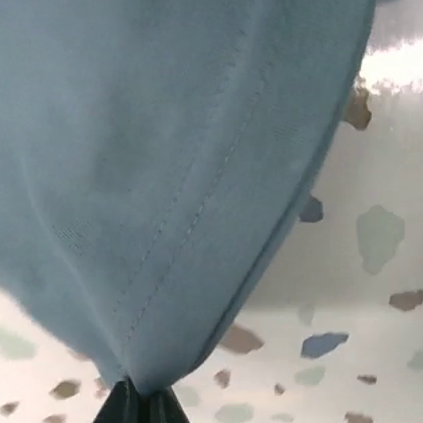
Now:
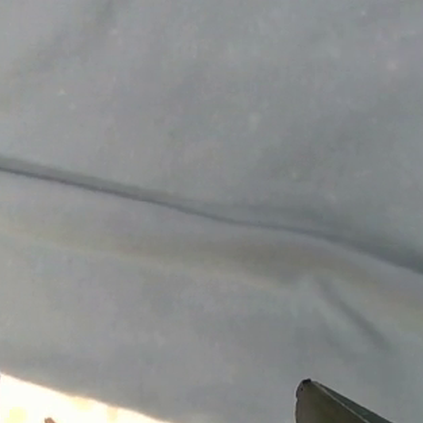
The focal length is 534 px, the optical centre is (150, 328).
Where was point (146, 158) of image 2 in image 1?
out of view
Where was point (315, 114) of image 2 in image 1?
out of view
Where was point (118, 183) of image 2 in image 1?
out of view
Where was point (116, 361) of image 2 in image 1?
out of view
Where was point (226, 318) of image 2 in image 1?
out of view
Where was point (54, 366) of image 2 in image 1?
out of view
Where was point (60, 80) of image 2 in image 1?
out of view
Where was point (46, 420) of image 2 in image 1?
out of view
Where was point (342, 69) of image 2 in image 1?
out of view
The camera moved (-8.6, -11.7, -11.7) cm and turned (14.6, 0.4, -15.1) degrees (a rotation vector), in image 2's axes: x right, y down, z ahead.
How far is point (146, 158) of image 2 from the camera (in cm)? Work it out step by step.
Same point in image 1: out of view, so can't triangulate
Depth by eye ≈ 22.4 cm
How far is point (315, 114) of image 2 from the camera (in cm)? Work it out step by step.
Same point in image 1: out of view, so can't triangulate
Depth by eye ≈ 19.7 cm
